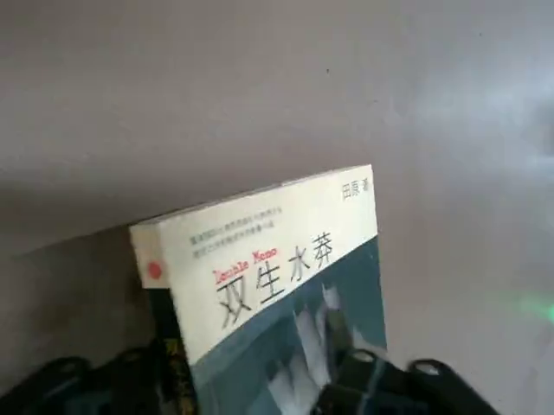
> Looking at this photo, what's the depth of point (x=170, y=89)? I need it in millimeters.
Maybe 152 mm.
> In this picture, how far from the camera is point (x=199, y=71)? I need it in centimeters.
It's about 16.1 cm away.
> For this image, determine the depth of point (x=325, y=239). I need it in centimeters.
Estimated at 18.7 cm.
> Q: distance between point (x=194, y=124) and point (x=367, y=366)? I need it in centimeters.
Just about 12.5 cm.
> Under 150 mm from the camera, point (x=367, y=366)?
yes
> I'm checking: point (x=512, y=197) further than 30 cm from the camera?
yes
